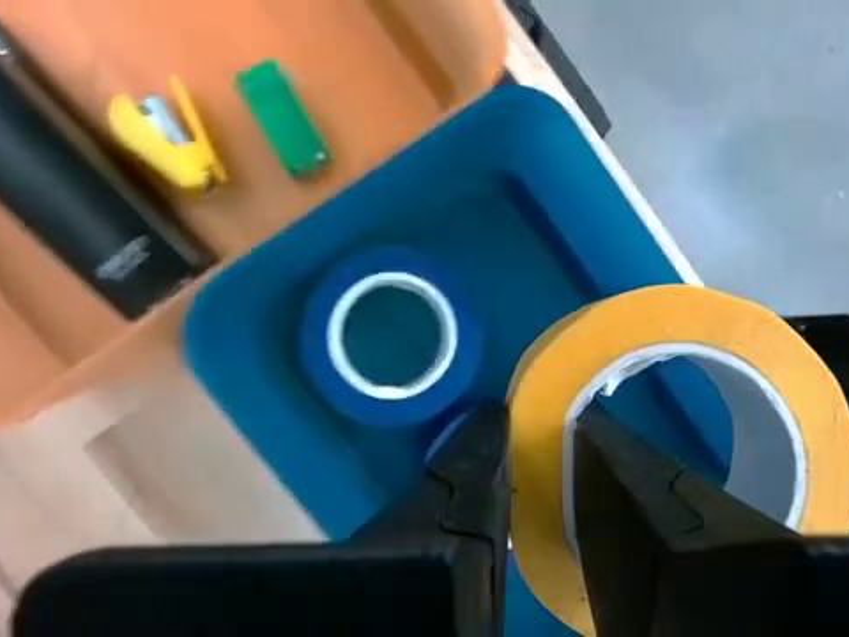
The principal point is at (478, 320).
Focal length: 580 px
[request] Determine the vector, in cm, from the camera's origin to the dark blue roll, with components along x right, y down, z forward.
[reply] (-3.5, 2.9, 19.5)
